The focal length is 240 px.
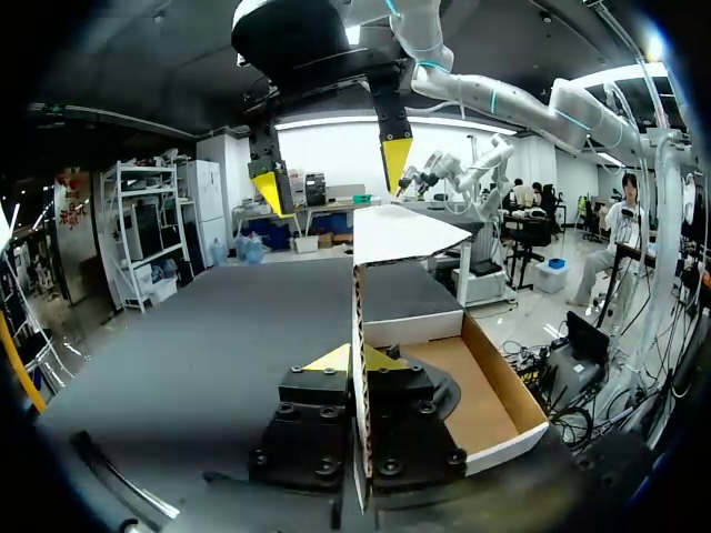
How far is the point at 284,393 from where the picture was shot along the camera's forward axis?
7.1 centimetres

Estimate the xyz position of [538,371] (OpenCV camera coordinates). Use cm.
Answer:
(95.0, 58.4, 85.6)

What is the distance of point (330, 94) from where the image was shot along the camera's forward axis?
143 millimetres

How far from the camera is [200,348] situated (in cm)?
28.1

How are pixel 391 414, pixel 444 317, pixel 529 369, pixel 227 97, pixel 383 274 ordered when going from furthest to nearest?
pixel 227 97 > pixel 529 369 > pixel 383 274 > pixel 444 317 > pixel 391 414

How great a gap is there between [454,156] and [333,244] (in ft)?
11.008

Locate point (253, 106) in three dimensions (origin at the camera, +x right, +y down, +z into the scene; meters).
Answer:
(-0.082, -0.123, 0.143)

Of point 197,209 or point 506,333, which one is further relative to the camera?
point 197,209

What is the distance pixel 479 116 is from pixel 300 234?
189.70 inches

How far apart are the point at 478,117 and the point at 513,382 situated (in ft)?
19.266

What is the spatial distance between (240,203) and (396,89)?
532.1 centimetres

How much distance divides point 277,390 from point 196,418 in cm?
10.2

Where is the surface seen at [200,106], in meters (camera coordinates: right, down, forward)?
(-2.889, -2.849, 2.878)

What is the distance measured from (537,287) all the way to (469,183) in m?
1.531

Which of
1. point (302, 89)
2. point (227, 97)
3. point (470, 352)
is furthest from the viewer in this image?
point (227, 97)

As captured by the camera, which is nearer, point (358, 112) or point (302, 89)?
point (302, 89)

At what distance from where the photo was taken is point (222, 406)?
0.597ft

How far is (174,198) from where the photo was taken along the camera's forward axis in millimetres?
2719

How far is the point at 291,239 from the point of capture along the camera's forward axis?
4.212 metres

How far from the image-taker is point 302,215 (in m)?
4.496

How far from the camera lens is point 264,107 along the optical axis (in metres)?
0.143

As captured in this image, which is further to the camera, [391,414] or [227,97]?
[227,97]

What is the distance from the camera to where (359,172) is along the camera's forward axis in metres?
4.704
